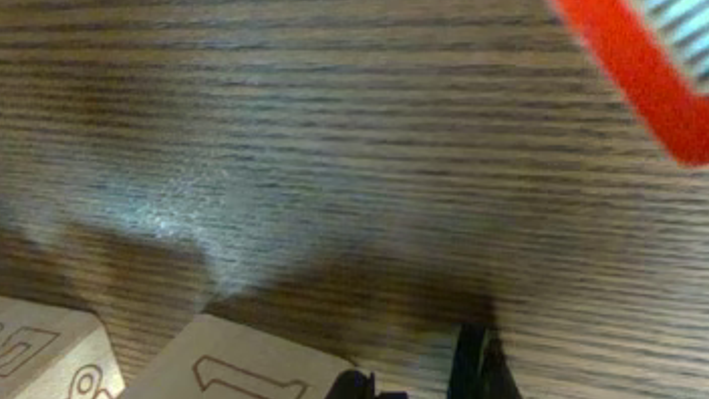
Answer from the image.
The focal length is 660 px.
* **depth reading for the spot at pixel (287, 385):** 4.0 inches
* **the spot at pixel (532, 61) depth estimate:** 2.9 inches
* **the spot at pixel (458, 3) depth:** 2.9 inches
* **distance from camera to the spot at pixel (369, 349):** 4.1 inches
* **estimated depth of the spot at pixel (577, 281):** 3.3 inches
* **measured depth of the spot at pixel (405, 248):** 3.6 inches
